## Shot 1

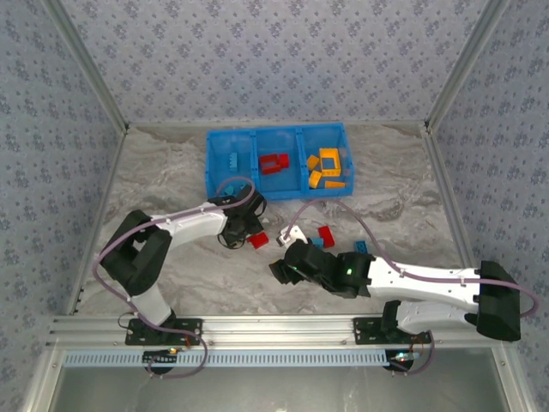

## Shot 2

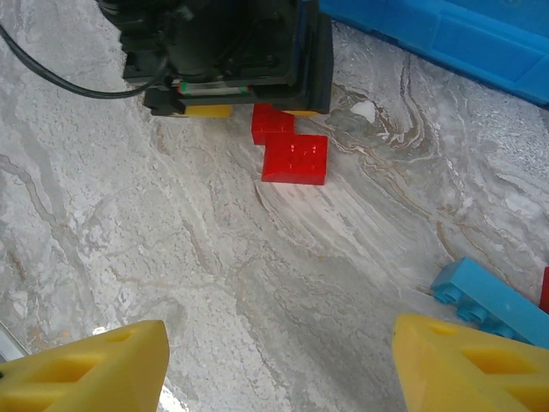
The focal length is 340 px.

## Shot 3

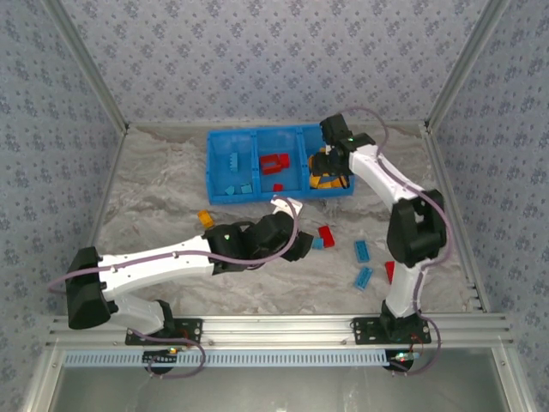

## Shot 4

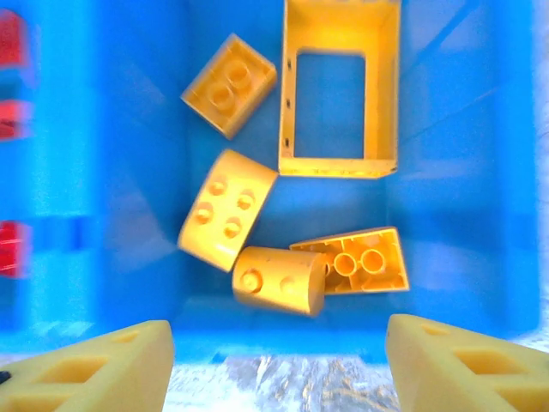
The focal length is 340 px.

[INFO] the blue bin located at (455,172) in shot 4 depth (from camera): 13.2 cm
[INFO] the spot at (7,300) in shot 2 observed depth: 23.6 cm
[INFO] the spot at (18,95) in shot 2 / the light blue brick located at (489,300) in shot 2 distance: 40.2 cm
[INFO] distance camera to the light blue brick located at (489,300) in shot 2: 18.5 cm
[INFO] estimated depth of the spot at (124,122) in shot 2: 28.3 cm
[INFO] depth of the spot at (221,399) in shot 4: 21.4 cm
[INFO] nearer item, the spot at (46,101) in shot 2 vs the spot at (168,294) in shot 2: The spot at (168,294) in shot 2
